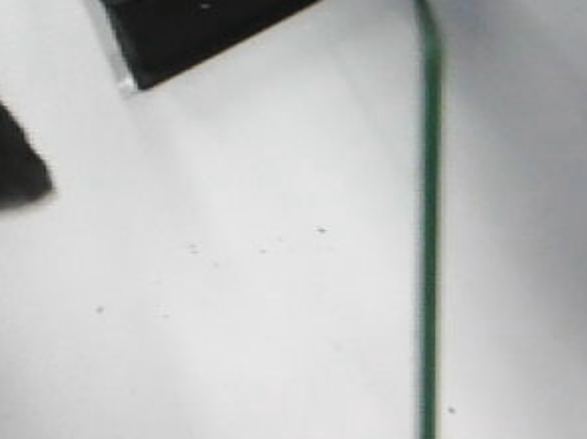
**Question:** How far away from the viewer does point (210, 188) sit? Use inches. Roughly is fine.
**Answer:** The depth is 14 in.

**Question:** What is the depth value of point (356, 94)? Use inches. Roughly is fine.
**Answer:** Maybe 14 in.

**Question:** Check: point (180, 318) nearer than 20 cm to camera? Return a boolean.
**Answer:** False

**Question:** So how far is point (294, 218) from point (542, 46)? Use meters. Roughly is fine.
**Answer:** It comes to 0.11 m.

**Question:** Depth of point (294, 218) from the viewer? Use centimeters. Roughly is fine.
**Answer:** 34 cm or so.

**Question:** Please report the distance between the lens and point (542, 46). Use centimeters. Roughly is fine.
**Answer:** Depth: 35 cm.

